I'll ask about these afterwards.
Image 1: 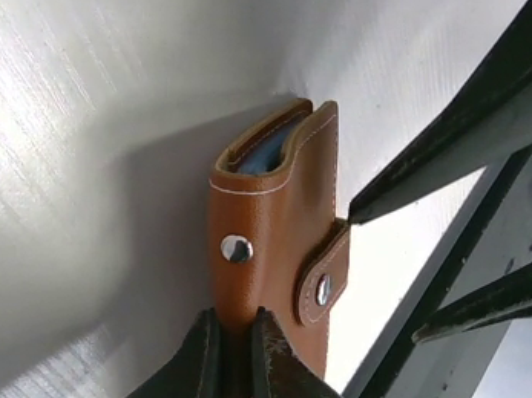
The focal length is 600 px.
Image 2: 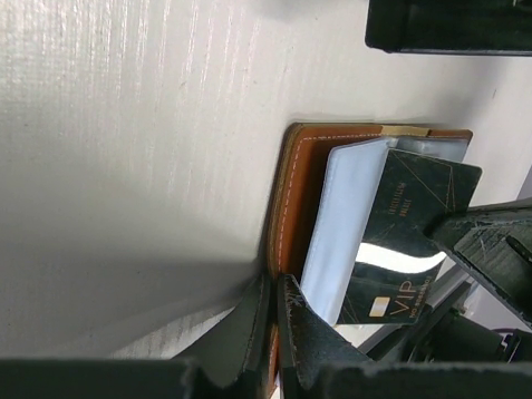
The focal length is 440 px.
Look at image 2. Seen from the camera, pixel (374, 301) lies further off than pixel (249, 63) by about 9 cm.
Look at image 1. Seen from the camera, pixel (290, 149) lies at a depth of 14 cm.
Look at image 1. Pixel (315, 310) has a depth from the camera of 17 cm.
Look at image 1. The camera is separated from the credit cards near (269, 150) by 14 cm.
